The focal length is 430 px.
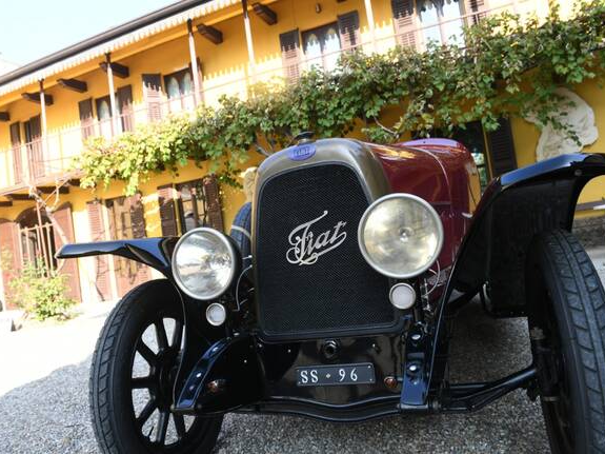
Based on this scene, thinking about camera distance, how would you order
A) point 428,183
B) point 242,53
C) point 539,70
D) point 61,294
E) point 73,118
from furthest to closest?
point 73,118, point 242,53, point 61,294, point 539,70, point 428,183

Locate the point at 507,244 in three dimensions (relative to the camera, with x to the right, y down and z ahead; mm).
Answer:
(921, 80, 1947)

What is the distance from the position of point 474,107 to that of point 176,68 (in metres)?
6.97

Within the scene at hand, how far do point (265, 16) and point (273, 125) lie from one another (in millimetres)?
3106

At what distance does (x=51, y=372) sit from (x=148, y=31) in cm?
734

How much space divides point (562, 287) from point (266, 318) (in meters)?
1.02

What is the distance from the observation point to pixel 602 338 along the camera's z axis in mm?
1195

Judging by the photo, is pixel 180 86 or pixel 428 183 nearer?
pixel 428 183

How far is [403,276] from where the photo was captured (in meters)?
1.39

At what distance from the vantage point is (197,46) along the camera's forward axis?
1002cm

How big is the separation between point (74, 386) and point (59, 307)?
5.09 meters

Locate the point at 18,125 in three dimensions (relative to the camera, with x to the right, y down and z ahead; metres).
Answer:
(-8.34, -2.97, 12.65)

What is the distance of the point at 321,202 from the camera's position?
5.28 feet

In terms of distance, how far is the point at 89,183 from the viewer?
29.5 feet

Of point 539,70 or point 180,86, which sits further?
point 180,86

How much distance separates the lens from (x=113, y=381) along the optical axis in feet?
5.14

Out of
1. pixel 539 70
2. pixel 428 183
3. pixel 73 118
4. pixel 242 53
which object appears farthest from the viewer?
pixel 73 118

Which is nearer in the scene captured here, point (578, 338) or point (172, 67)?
point (578, 338)

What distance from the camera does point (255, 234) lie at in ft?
5.66

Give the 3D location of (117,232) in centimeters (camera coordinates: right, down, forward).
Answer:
(-461, 13, 1074)

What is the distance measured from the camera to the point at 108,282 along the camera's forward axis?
35.0 ft

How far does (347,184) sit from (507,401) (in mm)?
1377

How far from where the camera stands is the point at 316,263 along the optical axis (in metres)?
1.63
